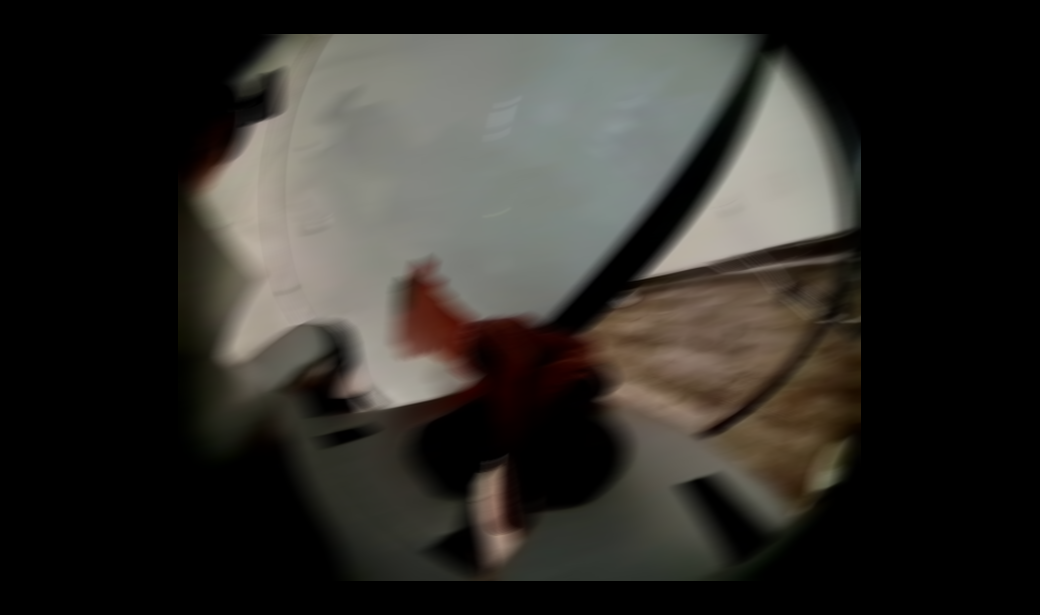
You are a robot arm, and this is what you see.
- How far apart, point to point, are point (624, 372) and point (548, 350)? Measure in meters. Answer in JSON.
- {"answer_m": 1.049}
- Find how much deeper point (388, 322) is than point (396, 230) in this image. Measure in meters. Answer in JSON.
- {"answer_m": 0.041}
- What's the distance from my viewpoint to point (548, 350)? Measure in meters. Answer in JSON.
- {"answer_m": 0.092}
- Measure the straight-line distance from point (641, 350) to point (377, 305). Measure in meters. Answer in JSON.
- {"answer_m": 1.150}
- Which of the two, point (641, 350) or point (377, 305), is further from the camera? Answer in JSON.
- {"answer": "point (641, 350)"}
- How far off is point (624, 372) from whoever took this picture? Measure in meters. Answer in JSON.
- {"answer_m": 0.847}
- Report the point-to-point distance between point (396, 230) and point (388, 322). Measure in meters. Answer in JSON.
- {"answer_m": 0.093}
